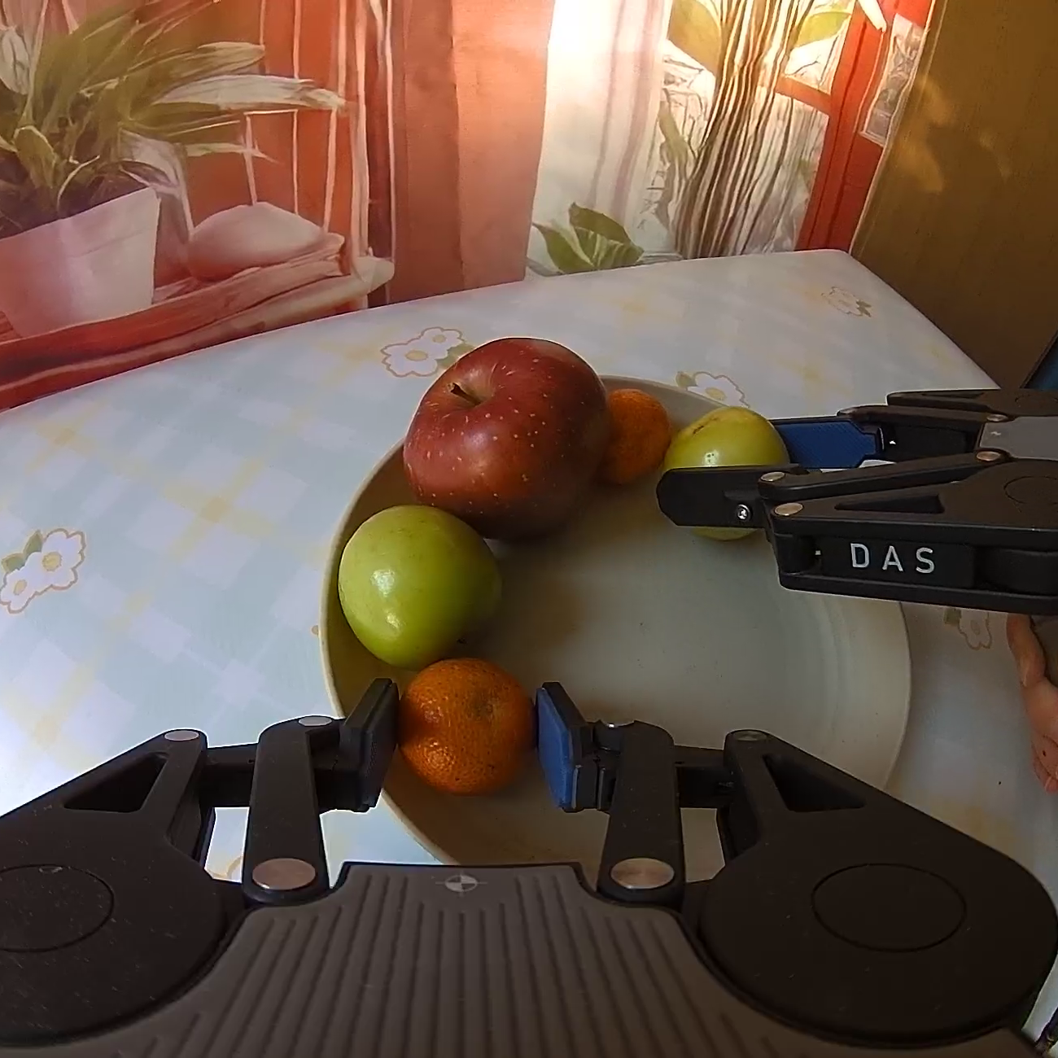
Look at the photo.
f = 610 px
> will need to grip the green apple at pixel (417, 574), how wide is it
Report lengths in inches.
1.7 inches.
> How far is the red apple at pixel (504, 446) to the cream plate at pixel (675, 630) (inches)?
3.4 inches.
